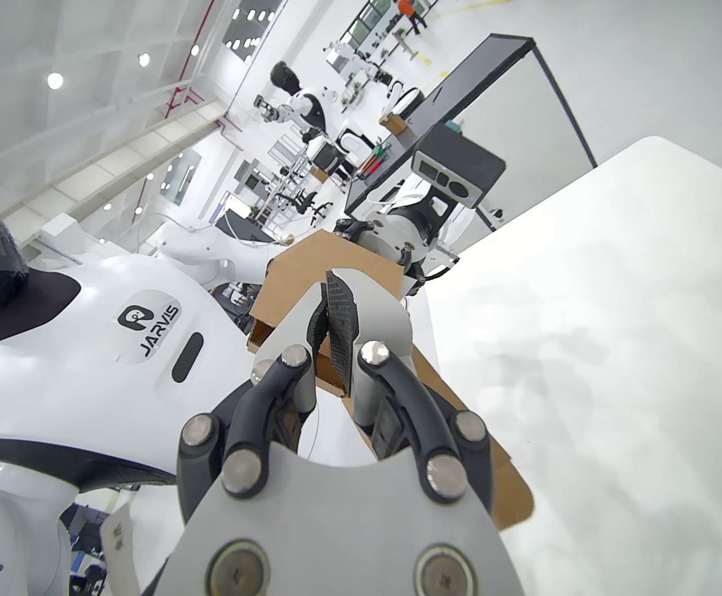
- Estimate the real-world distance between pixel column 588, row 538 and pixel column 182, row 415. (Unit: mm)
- 520 millimetres
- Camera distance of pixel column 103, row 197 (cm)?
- 424.4 centimetres
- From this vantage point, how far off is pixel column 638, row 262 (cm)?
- 42.1 centimetres
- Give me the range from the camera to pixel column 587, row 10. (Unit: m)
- 2.132 metres
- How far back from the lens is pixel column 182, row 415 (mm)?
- 316 millimetres
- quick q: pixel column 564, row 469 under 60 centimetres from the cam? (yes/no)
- Yes
